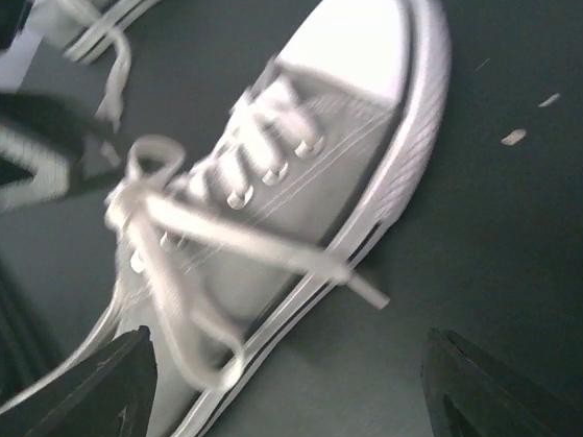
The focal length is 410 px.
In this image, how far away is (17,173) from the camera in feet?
0.565

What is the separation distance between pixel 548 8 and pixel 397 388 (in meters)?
0.159

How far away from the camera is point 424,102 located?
6.05 inches

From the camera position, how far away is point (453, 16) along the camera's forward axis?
0.183 metres

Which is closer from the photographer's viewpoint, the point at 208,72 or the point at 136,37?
the point at 208,72

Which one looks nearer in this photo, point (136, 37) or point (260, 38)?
point (260, 38)

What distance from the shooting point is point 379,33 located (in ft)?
0.505

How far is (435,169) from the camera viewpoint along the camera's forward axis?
0.170m

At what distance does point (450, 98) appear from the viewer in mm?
174

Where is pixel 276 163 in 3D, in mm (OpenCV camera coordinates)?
(-6, -21, 154)

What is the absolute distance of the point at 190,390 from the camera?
17.3cm

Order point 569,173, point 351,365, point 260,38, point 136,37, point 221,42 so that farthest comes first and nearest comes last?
point 136,37 → point 221,42 → point 260,38 → point 351,365 → point 569,173

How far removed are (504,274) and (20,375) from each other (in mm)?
360

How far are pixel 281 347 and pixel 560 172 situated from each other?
133mm

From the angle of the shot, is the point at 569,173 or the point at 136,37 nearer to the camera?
the point at 569,173

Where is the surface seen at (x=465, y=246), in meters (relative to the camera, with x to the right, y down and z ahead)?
(0.066, 0.011, 0.156)

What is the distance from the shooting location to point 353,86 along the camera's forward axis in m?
0.153

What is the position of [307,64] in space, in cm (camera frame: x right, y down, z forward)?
(0.6, -6.3, 16.6)

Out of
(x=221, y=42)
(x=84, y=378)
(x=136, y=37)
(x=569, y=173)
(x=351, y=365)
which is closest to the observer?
(x=84, y=378)

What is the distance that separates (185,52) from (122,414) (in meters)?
0.284

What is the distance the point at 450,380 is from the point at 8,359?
0.379 meters

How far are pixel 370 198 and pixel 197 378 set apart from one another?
3.75 inches

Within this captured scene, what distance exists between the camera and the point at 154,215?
0.157 meters
